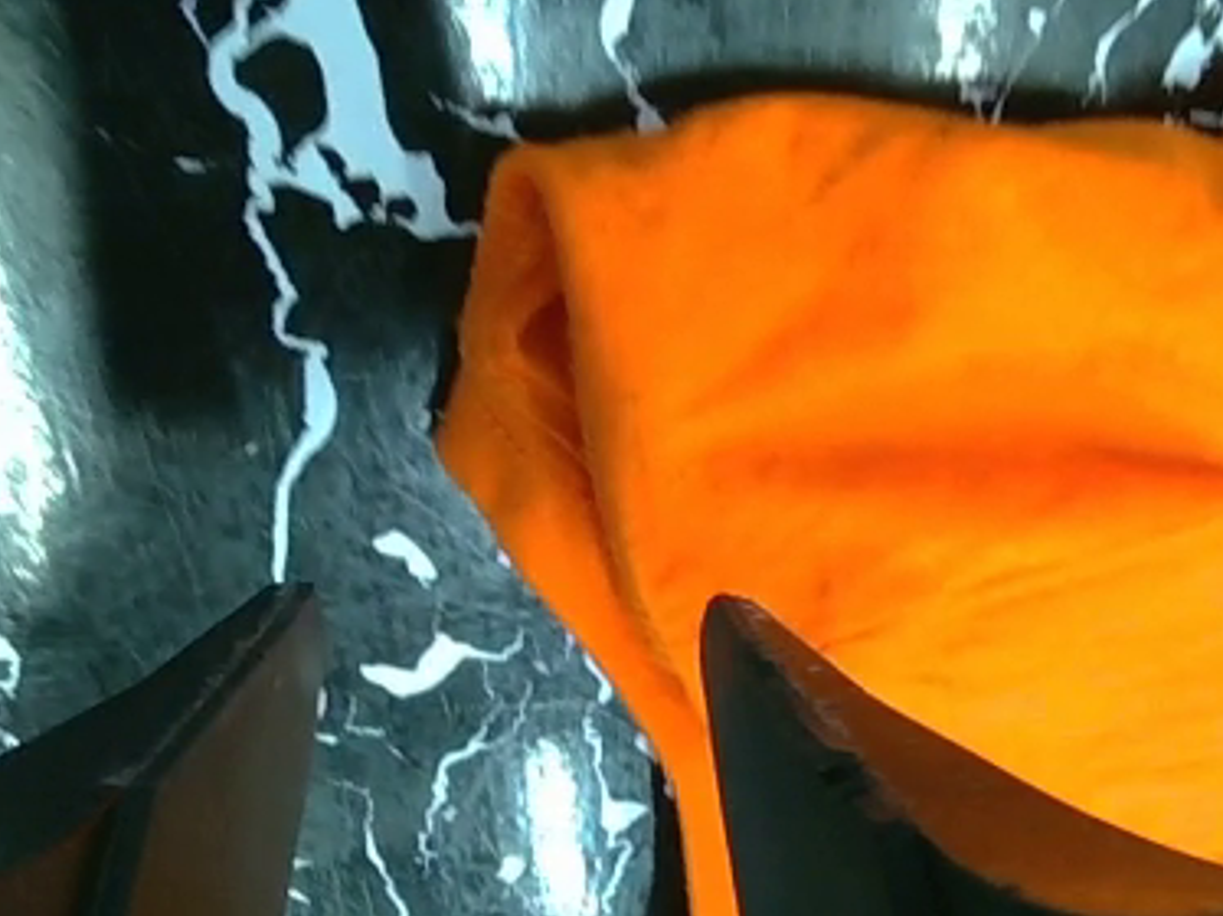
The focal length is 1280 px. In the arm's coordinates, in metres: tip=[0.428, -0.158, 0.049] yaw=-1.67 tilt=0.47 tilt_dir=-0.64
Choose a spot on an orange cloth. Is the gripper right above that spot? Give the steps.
Orange cloth: at (1146, 443)
Spot straight below the gripper: (462, 516)
Gap right in the image ~ 0.098 m
Gap up in the image ~ 0.007 m
Image right, in the arm's axes = (cos(yaw), sin(yaw)) = (cos(-1.67), sin(-1.67)) = (-0.099, -0.995)
Image up, in the arm's axes = (-sin(yaw), cos(yaw)) = (0.995, -0.099)
Move = gap right * image right + gap up * image up = 0.098 * (-0.099, -0.995) + 0.007 * (0.995, -0.099) = (-0.003, -0.098) m
Goal = tip + move = (0.428, -0.158) + (-0.003, -0.098) = (0.425, -0.256) m
Length of the move = sqrt((-0.003)**2 + (-0.098)**2) = 0.098 m
Lined up (within 0.02 m)? 0.098 >= 0.02, so no
